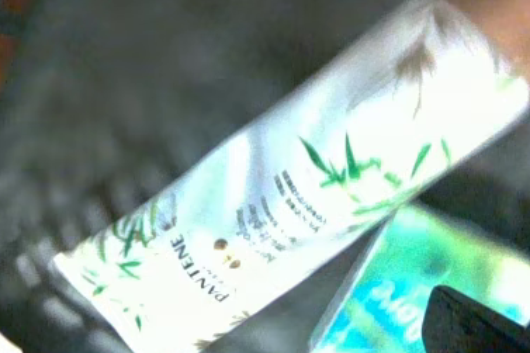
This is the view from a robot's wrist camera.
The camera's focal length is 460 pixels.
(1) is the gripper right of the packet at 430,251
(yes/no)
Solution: no
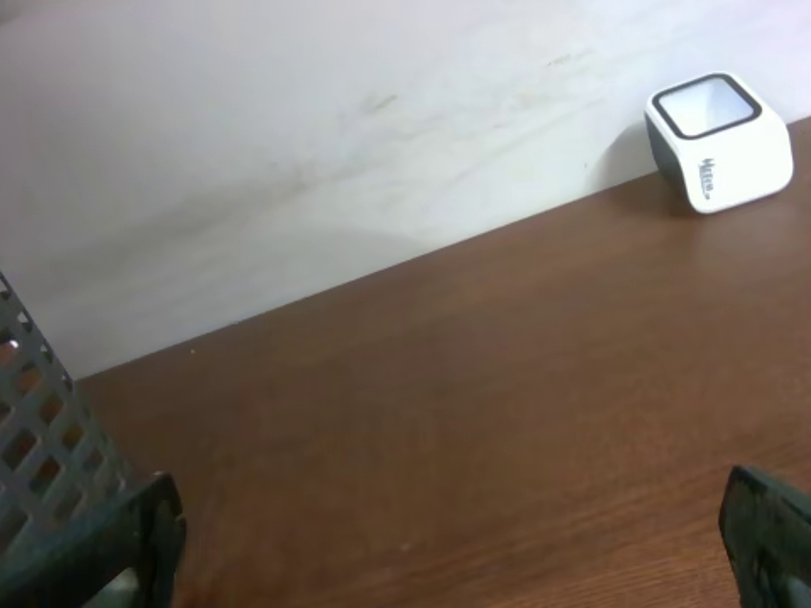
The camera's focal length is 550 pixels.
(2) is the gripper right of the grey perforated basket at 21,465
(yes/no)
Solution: yes
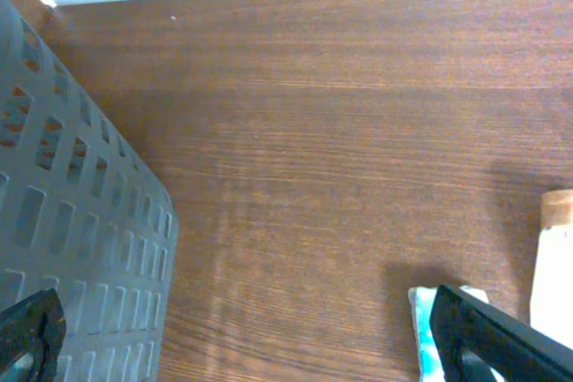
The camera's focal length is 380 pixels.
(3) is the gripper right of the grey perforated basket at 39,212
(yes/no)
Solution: yes
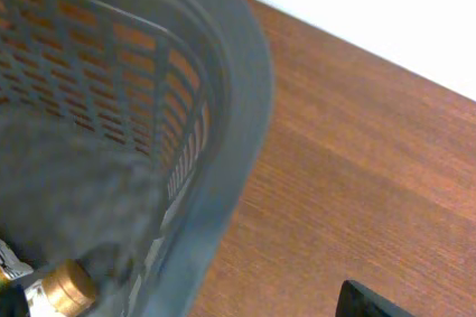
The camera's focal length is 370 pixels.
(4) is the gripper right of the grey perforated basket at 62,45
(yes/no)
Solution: yes
